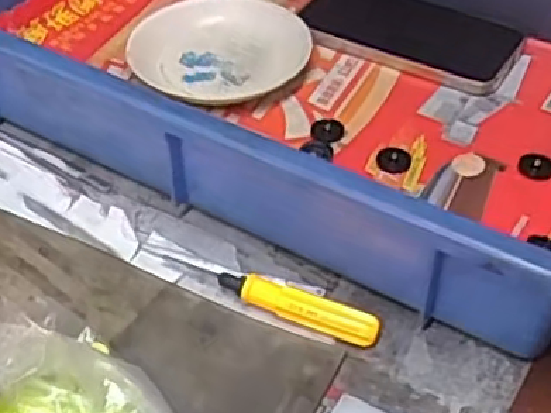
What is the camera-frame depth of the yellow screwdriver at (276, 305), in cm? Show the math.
Edge pixels: (169, 258), (380, 336)
True span across the view ≈ 11.4 cm
Span in the image = sqrt((380 - 169)^2 + (336 - 258)^2) = 225 px
Focal length ≈ 840 px
Distance from the camera = focal length * true span / span in the image = 840 * 11.4 / 225 = 42.6 cm
